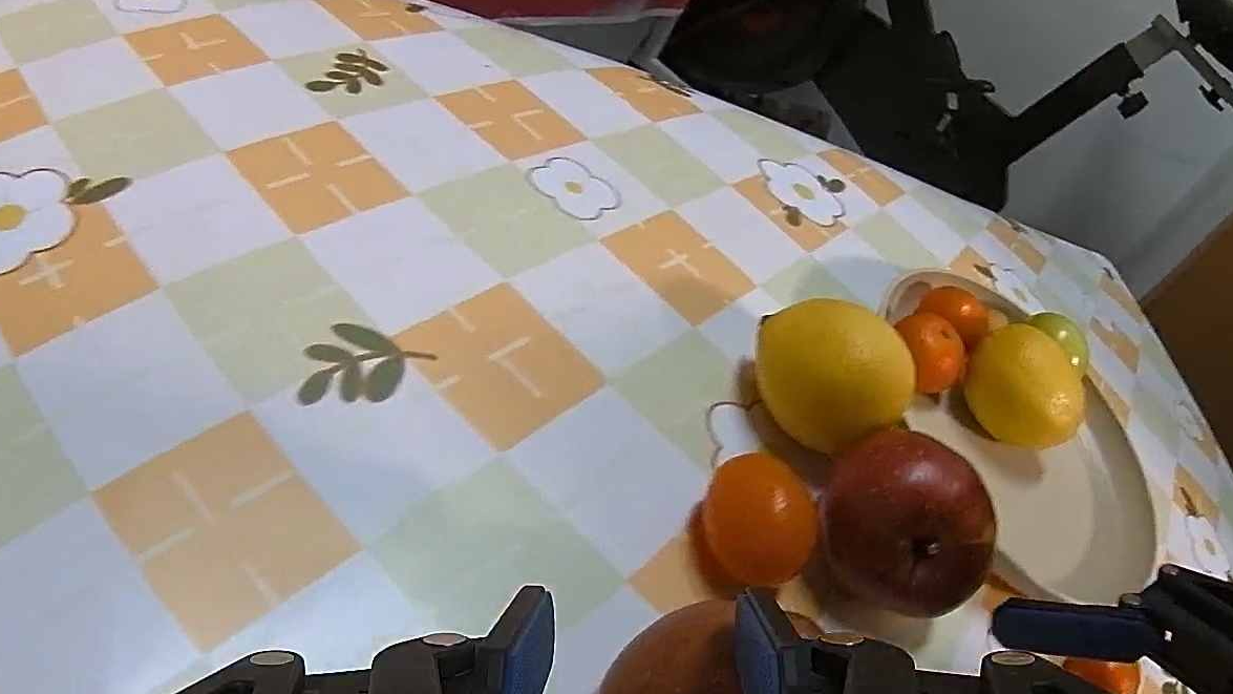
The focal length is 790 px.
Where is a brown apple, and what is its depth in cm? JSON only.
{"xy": [905, 505], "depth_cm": 23.6}
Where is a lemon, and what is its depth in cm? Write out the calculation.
Position in the image: (834, 372)
Opposite edges: (765, 403), (898, 335)
Span in pixels = √((898 − 765)² + (403 − 335)²) = 149 px
Actual span ≈ 5.6 cm
Distance from the camera = focal length × actual span / span in pixels = 790 × 5.6 / 149 = 29.7 cm
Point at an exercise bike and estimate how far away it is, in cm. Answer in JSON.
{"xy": [782, 17], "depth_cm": 125.4}
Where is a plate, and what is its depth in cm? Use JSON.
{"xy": [1074, 509], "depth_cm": 36.4}
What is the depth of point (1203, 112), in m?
1.101
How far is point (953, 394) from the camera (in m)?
0.367
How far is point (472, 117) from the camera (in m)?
0.341
